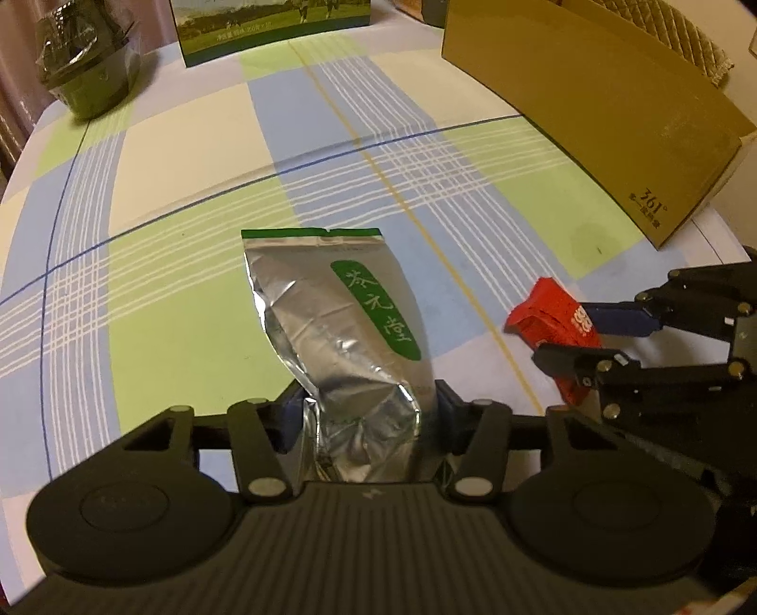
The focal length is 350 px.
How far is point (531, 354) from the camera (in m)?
0.180
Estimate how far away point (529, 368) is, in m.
0.176
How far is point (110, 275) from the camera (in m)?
0.197
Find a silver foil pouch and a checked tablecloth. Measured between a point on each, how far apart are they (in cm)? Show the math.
Silver foil pouch: pixel (330, 308), depth: about 13.7 cm
Checked tablecloth: pixel (189, 156), depth: about 25.4 cm
Offset in the image plane: about 18.8 cm
Depth offset = 25.4 - 13.7 = 11.7 cm
Straight-line distance = sqrt(offset in the image plane^2 + depth offset^2) = sqrt(18.8^2 + 11.7^2) = 22.1 cm
